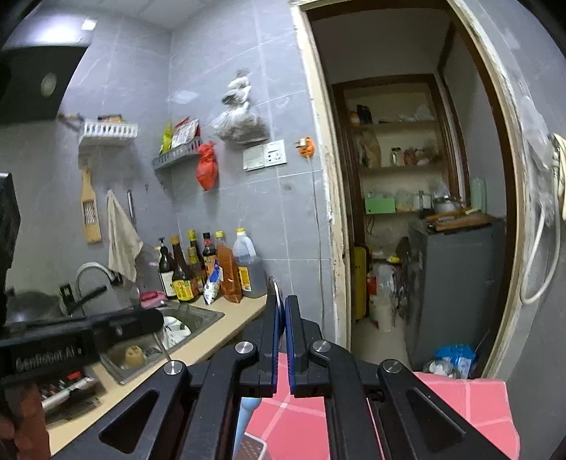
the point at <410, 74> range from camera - 137 centimetres
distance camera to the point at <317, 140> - 69 centimetres
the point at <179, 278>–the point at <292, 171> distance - 56 centimetres
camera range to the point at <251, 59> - 72 centimetres
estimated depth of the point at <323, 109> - 67 centimetres
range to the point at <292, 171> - 75 centimetres
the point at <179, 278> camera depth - 77 centimetres
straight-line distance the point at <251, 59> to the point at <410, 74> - 151 centimetres
